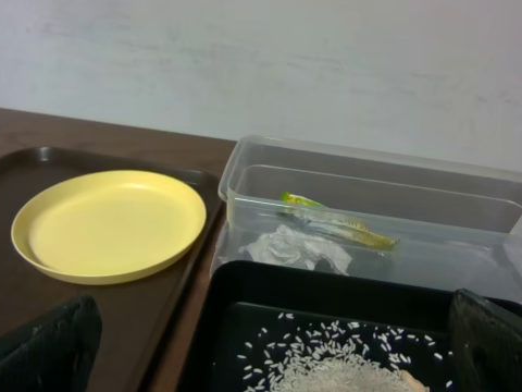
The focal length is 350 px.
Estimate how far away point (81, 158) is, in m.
0.480
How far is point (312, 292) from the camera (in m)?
0.299
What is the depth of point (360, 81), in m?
0.541
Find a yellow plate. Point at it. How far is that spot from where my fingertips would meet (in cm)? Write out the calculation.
Where the fingertips would meet: at (265, 324), depth: about 9.5 cm
Yellow plate: at (109, 227), depth: about 37.6 cm
Forward = object depth - fingertip depth = 37.6 - 9.5 = 28.1 cm
Right of the fingertips: about -16.8 cm
Down from the fingertips: about 0.0 cm
Total distance = sqrt(forward^2 + right^2 + down^2) = sqrt(28.1^2 + (-16.8)^2 + 0.0^2) = 32.7 cm
